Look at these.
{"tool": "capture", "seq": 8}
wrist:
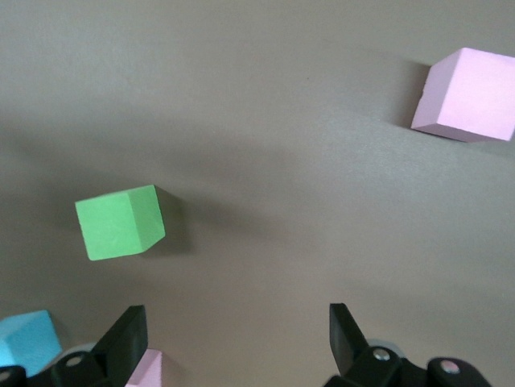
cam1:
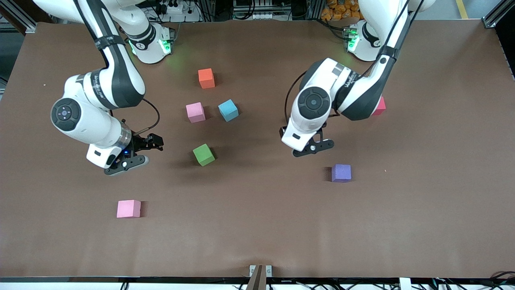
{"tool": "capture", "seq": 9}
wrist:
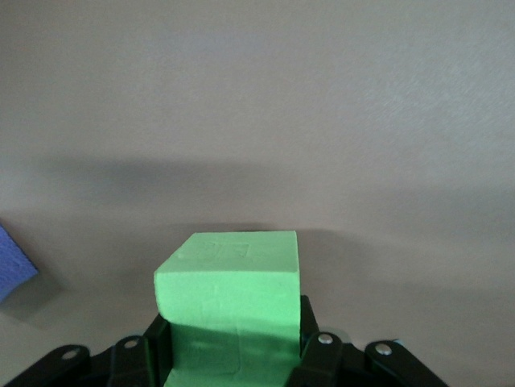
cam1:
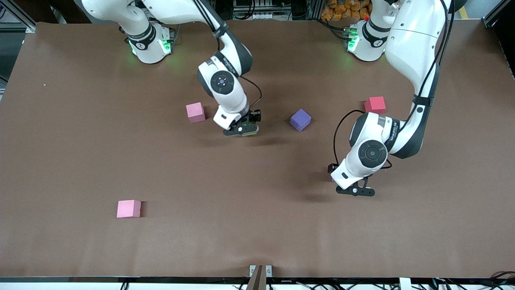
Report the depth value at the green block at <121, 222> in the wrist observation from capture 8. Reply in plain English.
Roughly 29.5 cm from the viewpoint.

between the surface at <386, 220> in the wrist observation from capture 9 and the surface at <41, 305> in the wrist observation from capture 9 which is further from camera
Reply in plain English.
the surface at <41, 305> in the wrist observation from capture 9

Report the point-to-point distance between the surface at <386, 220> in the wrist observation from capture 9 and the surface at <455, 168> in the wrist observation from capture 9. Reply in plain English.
I'd say 5.1 cm.

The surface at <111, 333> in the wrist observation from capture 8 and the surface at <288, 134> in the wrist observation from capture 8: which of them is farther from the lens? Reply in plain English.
The surface at <288, 134> in the wrist observation from capture 8, by depth.

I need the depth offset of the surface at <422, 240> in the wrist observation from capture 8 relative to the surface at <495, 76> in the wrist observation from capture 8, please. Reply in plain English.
Looks like 8.2 cm.

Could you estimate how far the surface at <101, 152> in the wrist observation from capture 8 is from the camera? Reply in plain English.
Maybe 34.9 cm.

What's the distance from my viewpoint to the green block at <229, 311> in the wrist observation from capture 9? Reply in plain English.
It's roughly 12.7 cm from the lens.

